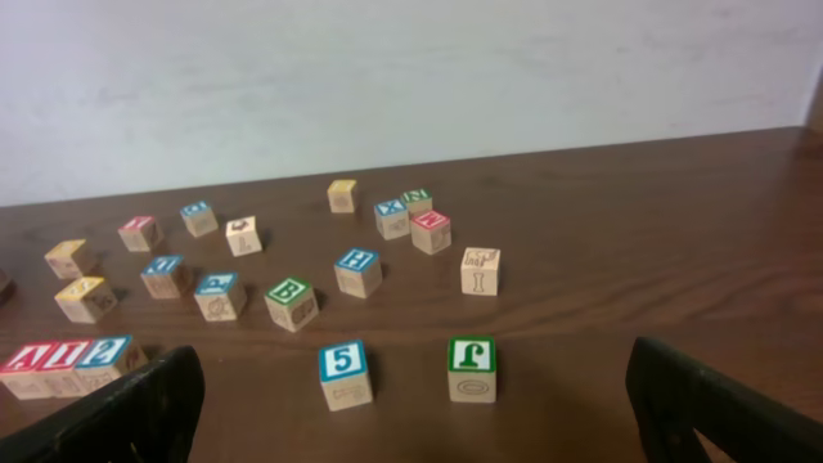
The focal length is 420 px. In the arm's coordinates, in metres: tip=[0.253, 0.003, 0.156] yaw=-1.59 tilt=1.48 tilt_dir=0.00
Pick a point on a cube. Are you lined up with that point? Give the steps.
Cube: pixel (21, 360)
Where the gripper would land if lowered vertically: below the picture
Gap right in the picture: about -0.305 m
Gap up in the picture: about 0.150 m
Picture right, in the arm's axes = (cos(yaw), sin(yaw)) = (cos(-1.59), sin(-1.59)) = (-0.019, -1.000)
Picture up, in the arm's axes = (-sin(yaw), cos(yaw)) = (1.000, -0.019)
Move = gap right * picture right + gap up * picture up = -0.305 * (-0.019, -1.000) + 0.150 * (1.000, -0.019) = (0.156, 0.302) m
New position = tip + move = (0.253, 0.003) + (0.156, 0.302) = (0.409, 0.305) m
Distance to move = sqrt(0.156^2 + 0.302^2) = 0.340 m
Lined up (within 0.02 m)? 0.340 >= 0.02, so no
